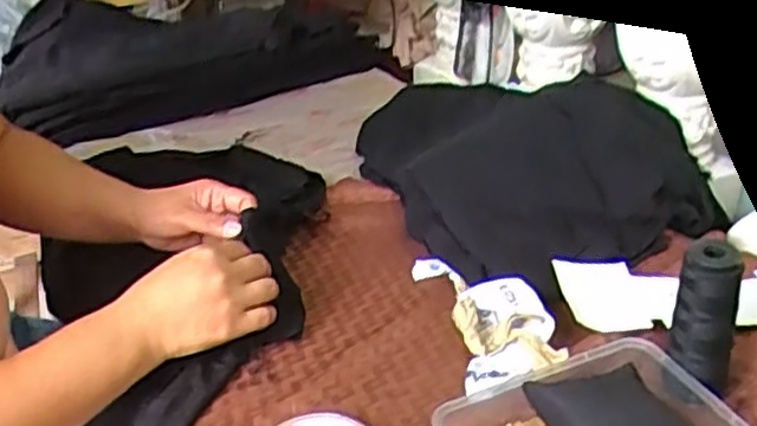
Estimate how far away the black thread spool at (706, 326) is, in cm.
53.1
